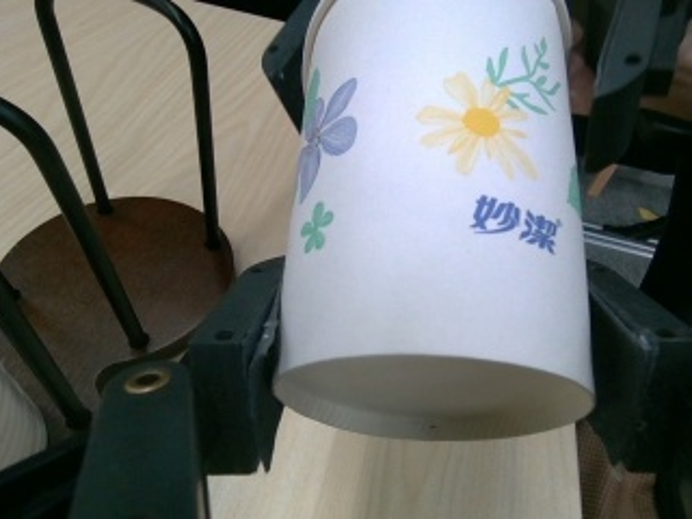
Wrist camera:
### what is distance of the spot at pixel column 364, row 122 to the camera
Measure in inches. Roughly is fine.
~3 in.

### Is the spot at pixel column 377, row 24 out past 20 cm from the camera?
No.

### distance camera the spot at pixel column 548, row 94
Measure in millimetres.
~73 mm.

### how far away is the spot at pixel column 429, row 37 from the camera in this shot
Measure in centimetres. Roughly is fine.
~7 cm.

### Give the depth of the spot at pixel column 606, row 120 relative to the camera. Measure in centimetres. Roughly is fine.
~9 cm.

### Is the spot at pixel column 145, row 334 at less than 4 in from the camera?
No.

